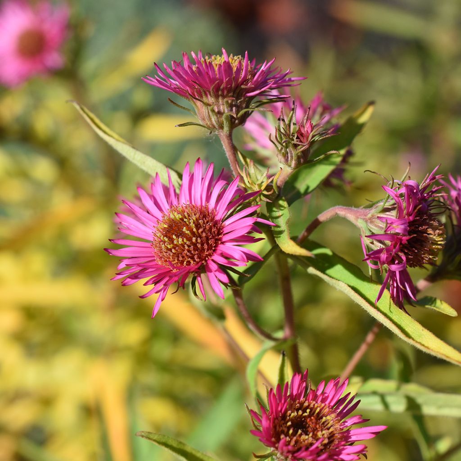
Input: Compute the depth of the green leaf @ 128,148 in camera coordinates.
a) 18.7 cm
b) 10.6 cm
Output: a
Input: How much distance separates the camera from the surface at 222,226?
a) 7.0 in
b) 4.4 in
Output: a
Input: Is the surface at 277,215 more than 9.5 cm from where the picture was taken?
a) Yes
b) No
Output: a
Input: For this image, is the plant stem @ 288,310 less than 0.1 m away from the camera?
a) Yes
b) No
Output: b
